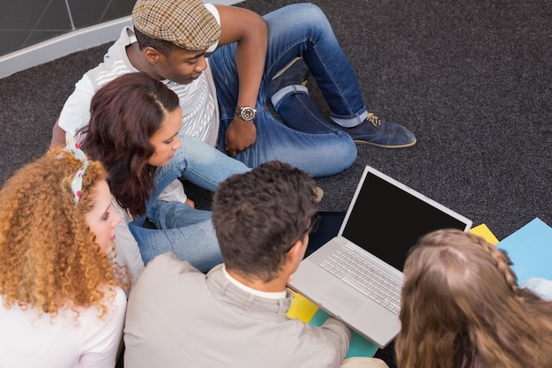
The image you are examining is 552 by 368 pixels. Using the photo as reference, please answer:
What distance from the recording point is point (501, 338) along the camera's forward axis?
1107 millimetres

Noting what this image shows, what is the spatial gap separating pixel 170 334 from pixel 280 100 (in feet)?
4.31

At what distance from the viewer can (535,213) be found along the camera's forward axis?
2174 millimetres

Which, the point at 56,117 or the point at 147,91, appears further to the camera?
the point at 56,117

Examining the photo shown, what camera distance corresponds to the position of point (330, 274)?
65.9 inches

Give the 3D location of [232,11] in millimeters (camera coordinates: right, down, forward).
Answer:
(-132, -523, 2027)

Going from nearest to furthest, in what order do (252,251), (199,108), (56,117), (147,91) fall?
1. (252,251)
2. (147,91)
3. (199,108)
4. (56,117)

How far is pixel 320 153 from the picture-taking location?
2.21 meters

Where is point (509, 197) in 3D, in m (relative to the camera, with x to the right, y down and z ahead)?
(0.77, 0.04, 2.22)

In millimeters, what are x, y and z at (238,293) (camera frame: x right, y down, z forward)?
(-69, 202, 1239)

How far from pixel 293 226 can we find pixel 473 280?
341 millimetres

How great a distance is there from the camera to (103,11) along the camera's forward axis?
2.71m

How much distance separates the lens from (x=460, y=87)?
2.54 metres

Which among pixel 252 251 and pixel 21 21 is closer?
pixel 252 251

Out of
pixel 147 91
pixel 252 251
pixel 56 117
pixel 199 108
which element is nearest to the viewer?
pixel 252 251

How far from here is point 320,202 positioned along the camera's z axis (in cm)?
222

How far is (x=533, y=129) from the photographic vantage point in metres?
2.41

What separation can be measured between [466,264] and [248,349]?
42 cm

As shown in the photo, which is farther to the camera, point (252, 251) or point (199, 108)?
point (199, 108)

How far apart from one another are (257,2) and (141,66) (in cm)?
116

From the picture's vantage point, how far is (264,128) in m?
2.21

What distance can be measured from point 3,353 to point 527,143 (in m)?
1.84

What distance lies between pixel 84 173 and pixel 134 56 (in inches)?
24.5
